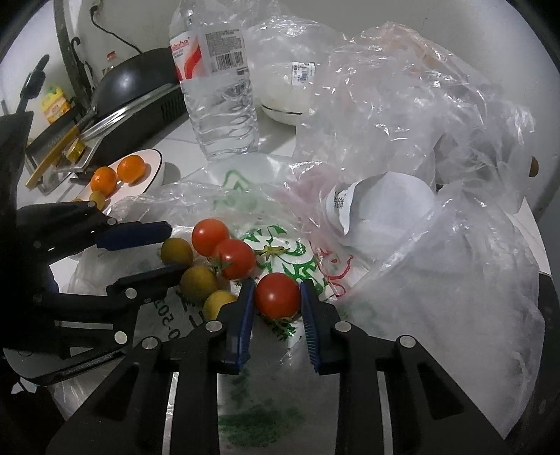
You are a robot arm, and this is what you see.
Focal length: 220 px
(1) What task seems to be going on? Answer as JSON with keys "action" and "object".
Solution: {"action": "pick up", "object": "small red tomato"}
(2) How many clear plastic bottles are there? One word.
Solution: One
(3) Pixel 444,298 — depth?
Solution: It's roughly 8.8 cm from the lens.
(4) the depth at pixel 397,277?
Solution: Approximately 9.6 cm.
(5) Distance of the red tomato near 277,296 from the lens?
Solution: Depth: 10.8 cm.
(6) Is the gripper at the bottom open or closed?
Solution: Partly open, fingers apart
